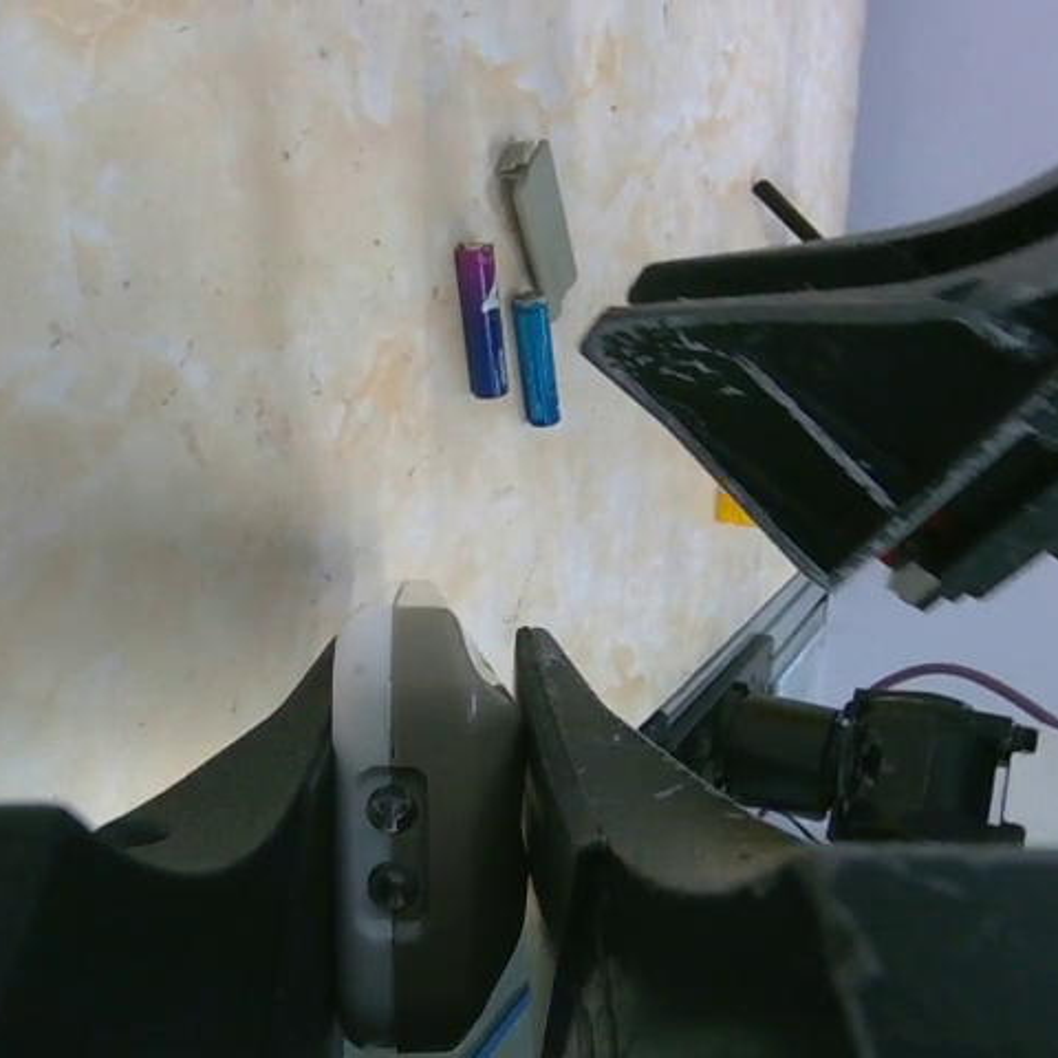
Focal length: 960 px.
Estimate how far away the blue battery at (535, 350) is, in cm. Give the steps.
True size ~ 4.1 cm
Edges: (528, 297), (545, 426)
Size in the image = sqrt((545 - 528)**2 + (426 - 297)**2) = 130 px
Depth = focal length * true size / size in the image = 960 * 4.1 / 130 = 30.3 cm
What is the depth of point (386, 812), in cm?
9.9
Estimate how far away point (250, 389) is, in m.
0.20
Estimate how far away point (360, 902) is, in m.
0.10
